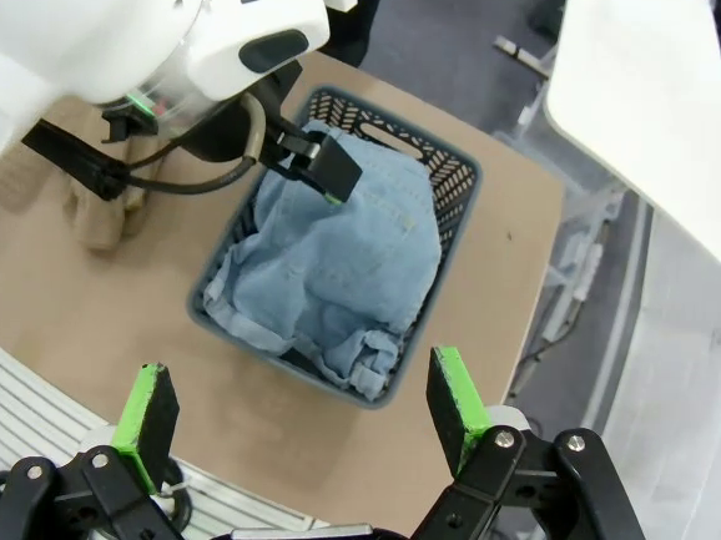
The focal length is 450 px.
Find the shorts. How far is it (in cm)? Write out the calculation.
Position in the image: (336, 253)
Endpoints: (253, 216), (425, 295)
Span in the image = √((425 − 253)² + (295 − 216)²) = 189 px
True span ≈ 18.9 cm
Distance = focal length × true span ÷ span in the image = 450 × 18.9 ÷ 189 = 45.0 cm
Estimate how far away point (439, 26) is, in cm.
183.5
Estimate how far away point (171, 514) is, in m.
0.592
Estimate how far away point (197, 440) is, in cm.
50.4
